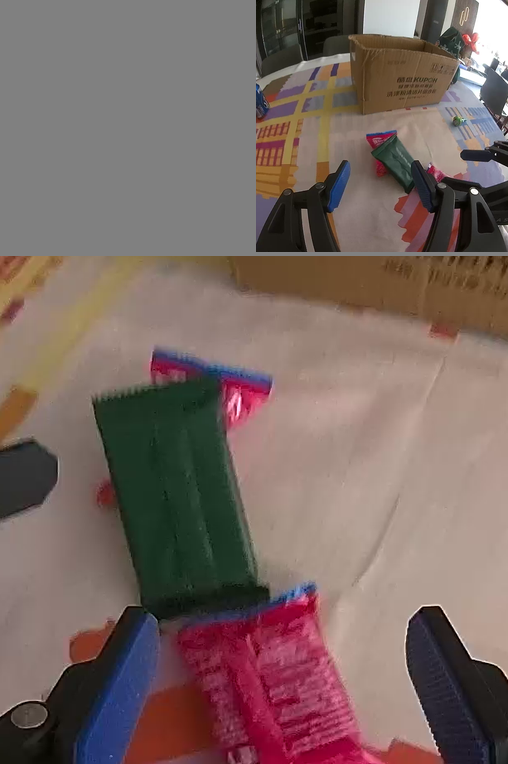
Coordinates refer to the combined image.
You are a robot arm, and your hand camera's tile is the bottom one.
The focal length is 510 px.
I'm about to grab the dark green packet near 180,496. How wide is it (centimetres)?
approximately 4.6 centimetres
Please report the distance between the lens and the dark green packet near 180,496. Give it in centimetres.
approximately 18.3 centimetres
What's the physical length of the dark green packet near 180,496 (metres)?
approximately 0.085 metres
